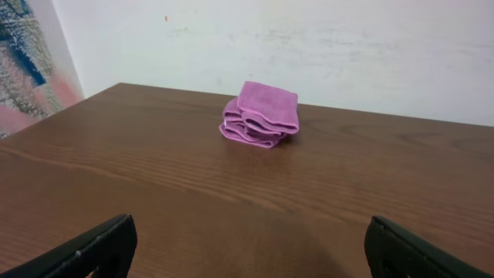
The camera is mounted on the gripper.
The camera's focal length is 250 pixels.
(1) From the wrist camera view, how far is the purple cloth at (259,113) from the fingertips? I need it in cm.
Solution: 32.8 cm
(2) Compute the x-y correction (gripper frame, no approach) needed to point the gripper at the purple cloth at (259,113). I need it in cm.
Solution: 1.7 cm to the right, then 7.1 cm down
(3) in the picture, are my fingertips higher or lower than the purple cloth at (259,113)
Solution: lower
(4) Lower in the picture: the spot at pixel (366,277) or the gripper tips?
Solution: the spot at pixel (366,277)
